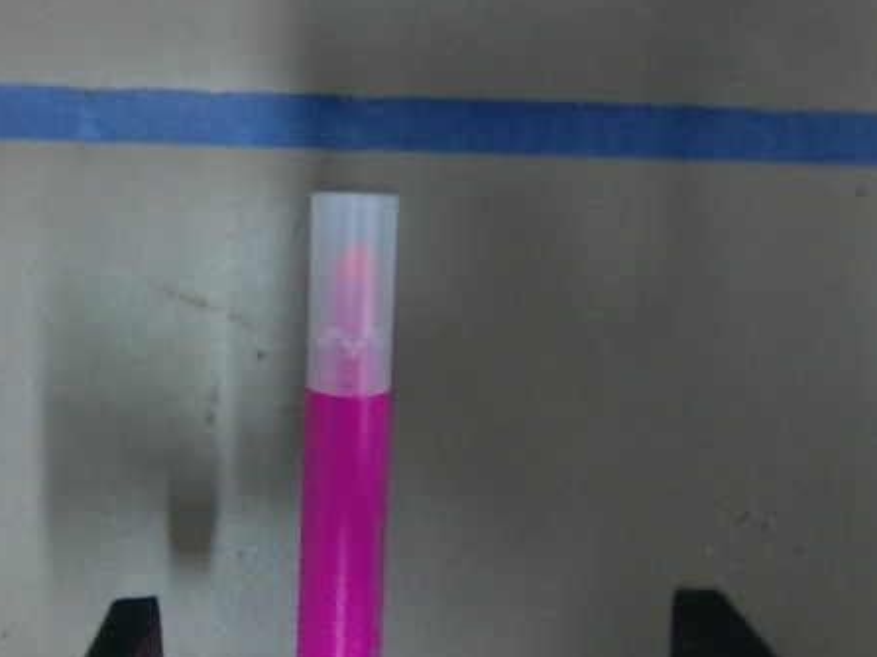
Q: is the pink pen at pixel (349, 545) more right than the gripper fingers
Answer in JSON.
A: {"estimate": false}
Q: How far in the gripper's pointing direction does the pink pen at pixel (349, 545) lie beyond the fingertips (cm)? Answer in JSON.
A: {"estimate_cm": 1.0}
